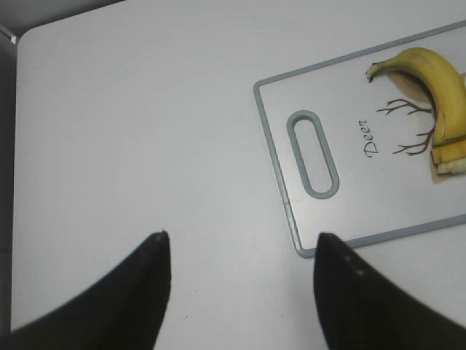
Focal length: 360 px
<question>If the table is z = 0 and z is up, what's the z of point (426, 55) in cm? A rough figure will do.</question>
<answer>Relative to the table, the height of point (426, 55) is 4 cm.</answer>
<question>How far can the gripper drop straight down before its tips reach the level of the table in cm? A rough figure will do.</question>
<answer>To bring its tips level with the table, the hand must descend 30 cm.</answer>
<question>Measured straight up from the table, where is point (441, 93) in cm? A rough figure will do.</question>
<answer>Relative to the table, the height of point (441, 93) is 4 cm.</answer>
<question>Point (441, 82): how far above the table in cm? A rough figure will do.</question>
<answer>Measured up from the table, point (441, 82) is at 4 cm.</answer>
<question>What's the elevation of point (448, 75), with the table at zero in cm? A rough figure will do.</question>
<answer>Point (448, 75) is 4 cm above the table.</answer>
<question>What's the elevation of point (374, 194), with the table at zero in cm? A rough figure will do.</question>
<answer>Point (374, 194) is 0 cm above the table.</answer>
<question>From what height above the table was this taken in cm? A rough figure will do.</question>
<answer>The lens's height over the table is 42 cm.</answer>
